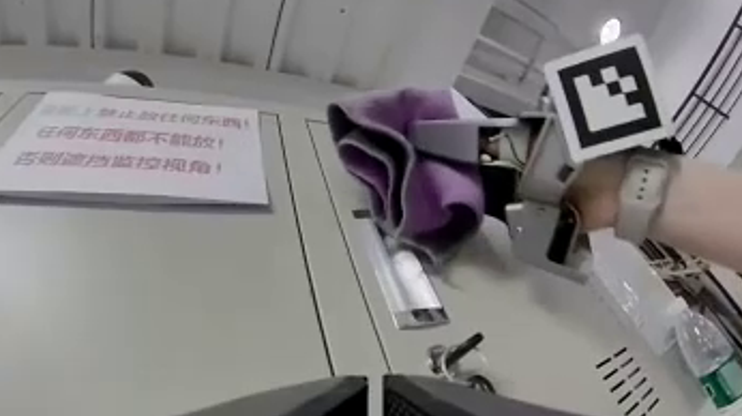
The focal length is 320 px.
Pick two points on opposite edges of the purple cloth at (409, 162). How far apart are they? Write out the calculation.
Physical span ≈ 14.4 cm
Endpoints: (384, 93), (443, 256)
Apparent span = √((443 − 384)² + (256 − 93)²) = 173 px
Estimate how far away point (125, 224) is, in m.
0.171
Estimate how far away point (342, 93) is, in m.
1.418
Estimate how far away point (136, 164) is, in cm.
20.6
